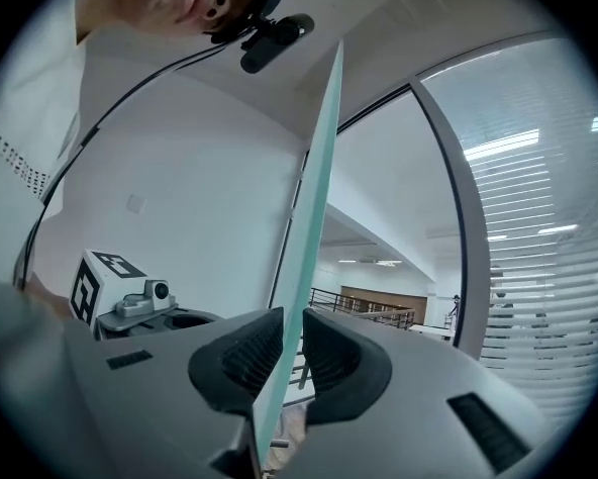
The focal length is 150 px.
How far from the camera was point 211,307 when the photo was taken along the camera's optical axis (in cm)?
76.3

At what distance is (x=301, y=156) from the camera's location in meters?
1.21

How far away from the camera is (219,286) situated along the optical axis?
80.8 cm

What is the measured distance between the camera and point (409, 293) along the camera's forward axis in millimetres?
4870

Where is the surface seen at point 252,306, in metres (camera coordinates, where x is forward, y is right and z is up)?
(0.915, -0.301, -0.435)

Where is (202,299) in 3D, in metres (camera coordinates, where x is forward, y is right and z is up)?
(0.743, -0.543, -0.342)

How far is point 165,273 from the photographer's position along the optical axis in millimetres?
637

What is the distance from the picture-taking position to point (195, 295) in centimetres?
72.0

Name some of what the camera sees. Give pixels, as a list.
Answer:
- dark frame post (471, 203)

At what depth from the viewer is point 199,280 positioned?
0.74 meters

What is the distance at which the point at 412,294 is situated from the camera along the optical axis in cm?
481.9
